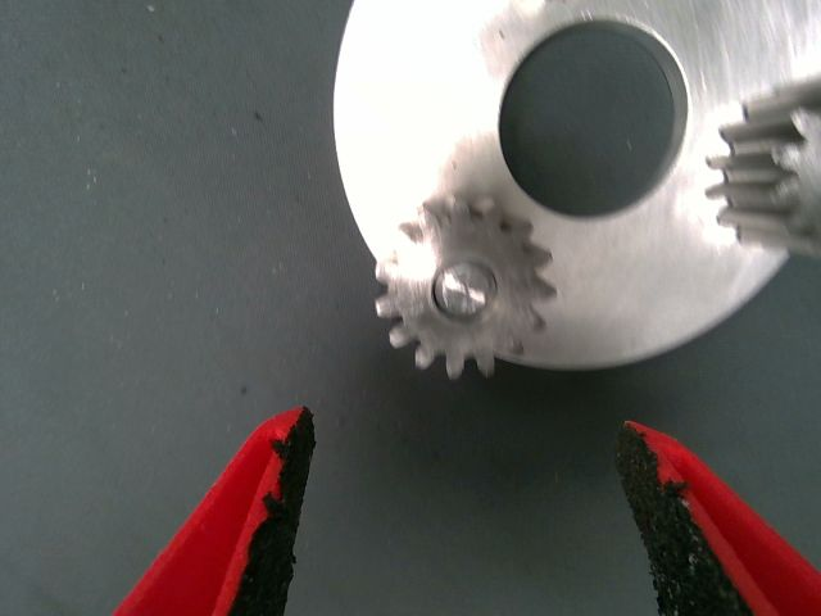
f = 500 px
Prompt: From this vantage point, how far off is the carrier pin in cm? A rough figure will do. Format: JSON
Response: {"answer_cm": 11}

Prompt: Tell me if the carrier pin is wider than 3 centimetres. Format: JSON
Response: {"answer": false}

